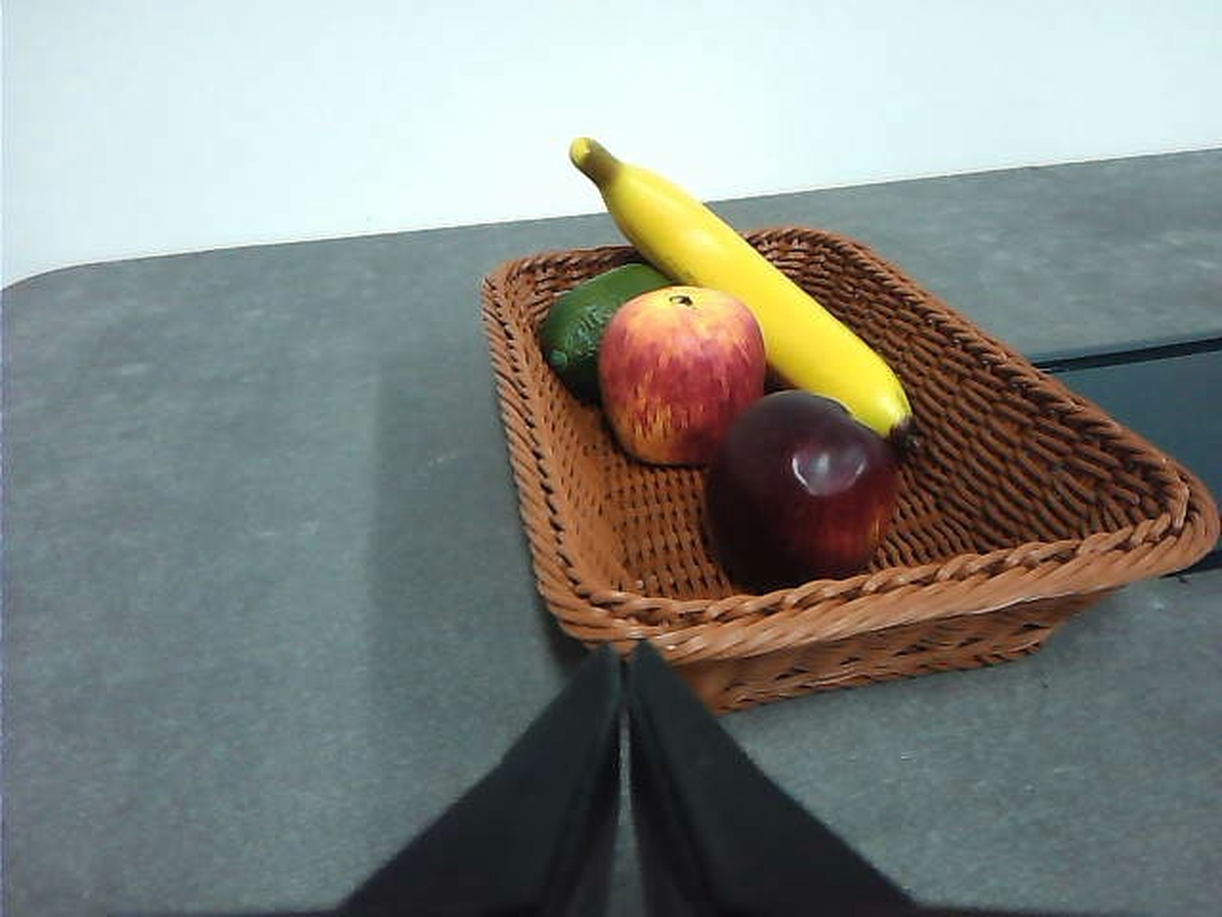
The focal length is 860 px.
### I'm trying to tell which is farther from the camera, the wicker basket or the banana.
the banana

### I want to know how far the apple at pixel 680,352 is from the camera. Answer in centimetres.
about 33.2 centimetres

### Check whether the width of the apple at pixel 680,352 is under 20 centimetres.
yep

